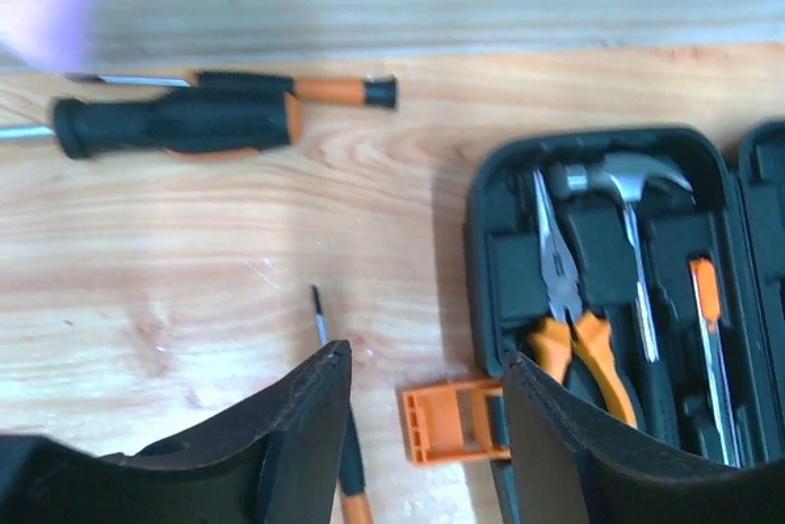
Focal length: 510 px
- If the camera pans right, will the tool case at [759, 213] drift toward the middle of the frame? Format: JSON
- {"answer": "yes"}
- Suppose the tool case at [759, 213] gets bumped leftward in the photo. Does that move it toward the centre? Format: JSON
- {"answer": "yes"}
